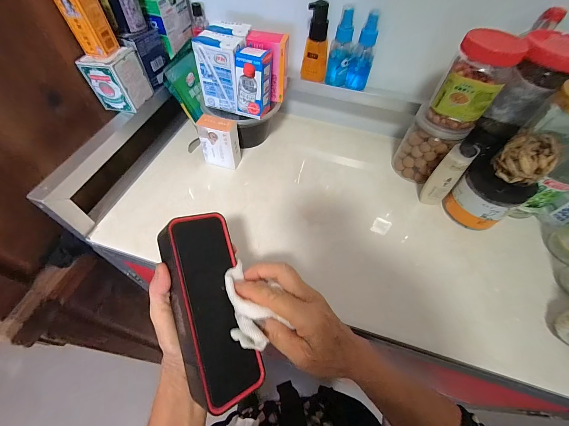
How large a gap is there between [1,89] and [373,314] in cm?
52.4

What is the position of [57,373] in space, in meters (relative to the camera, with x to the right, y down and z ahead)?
(-0.989, 0.696, 1.153)

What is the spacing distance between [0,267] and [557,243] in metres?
0.79

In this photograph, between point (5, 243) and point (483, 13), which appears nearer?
point (5, 243)

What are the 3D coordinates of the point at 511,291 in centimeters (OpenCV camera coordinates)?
(31.7, 10.9, 36.8)

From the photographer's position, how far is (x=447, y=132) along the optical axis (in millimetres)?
391

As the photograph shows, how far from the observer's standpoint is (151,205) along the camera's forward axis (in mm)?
424

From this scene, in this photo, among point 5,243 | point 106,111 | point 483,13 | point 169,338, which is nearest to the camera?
point 169,338

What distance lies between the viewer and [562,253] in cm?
39.4

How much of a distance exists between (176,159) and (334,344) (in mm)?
414

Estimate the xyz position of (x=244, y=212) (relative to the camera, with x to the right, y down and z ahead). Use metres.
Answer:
(-0.065, -0.002, 0.422)

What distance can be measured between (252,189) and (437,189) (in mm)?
305

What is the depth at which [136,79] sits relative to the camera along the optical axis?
15.53 inches

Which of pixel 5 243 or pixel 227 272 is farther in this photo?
pixel 5 243

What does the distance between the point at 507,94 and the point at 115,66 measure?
535 millimetres

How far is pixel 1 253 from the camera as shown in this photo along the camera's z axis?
0.34 meters

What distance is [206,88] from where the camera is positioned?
1.373ft

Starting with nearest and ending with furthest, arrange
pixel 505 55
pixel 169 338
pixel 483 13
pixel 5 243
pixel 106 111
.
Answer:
pixel 169 338
pixel 505 55
pixel 5 243
pixel 106 111
pixel 483 13

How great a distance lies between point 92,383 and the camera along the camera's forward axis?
1.19 m

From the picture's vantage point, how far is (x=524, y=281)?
36.5 centimetres

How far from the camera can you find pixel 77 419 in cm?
118.6

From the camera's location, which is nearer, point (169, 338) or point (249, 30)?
point (169, 338)

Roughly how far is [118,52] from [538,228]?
70.4 cm
